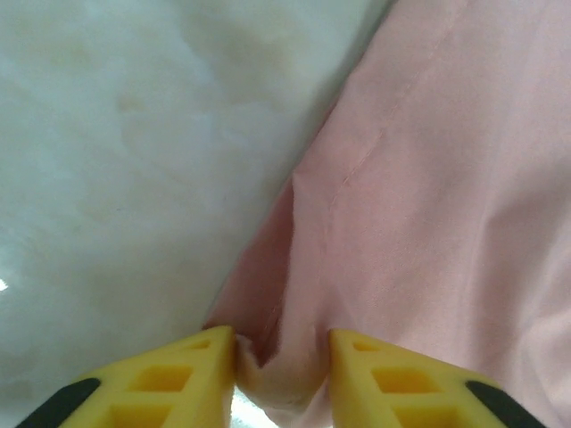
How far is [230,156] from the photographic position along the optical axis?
0.309 ft

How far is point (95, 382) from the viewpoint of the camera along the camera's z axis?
0.209 feet

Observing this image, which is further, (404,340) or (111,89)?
(404,340)

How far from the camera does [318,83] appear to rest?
10.1 centimetres

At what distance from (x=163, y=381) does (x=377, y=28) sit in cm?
11.1

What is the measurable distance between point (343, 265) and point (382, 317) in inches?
0.89

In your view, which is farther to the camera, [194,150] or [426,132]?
[426,132]

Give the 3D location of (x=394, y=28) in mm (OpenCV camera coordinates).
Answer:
(35, -56, 104)

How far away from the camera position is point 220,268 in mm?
97

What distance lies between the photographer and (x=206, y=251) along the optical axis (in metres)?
0.10

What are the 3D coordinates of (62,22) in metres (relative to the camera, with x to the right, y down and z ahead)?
(-0.048, -0.043, 0.077)

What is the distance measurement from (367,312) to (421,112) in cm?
6.5

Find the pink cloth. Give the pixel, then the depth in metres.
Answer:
(419, 205), 0.114 metres

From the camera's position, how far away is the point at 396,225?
111 mm

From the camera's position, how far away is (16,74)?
75mm

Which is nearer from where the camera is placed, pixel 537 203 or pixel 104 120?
pixel 104 120

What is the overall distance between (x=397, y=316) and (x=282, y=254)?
4.6cm

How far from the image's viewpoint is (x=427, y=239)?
11.5 cm
